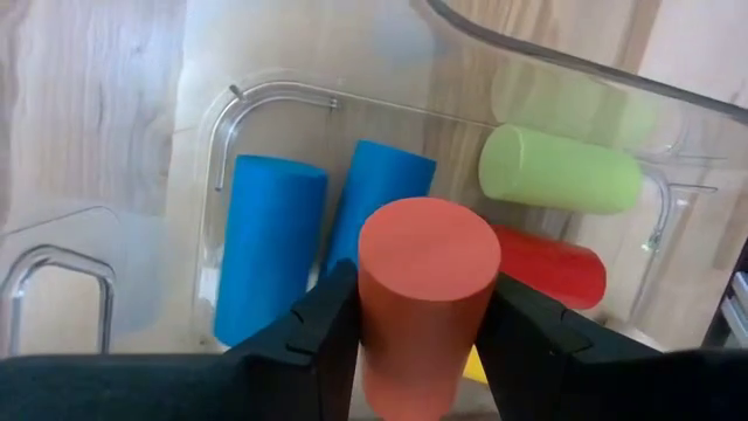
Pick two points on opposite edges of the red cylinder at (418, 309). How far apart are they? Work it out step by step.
Actual size: about 2.6 cm
Edges: (362, 309), (484, 309)
Size in pixels = 484 - 362 = 122 px
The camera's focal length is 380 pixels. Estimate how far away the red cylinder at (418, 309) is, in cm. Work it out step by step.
Distance from the camera = focal length * actual size / size in pixels = 380 * 2.6 / 122 = 8.1 cm
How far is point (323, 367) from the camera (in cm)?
6.2
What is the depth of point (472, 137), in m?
0.157
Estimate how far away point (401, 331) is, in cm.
7.8
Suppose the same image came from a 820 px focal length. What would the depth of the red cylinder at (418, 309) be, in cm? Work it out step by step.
Distance from the camera = focal length * actual size / size in pixels = 820 * 2.6 / 122 = 17.5 cm
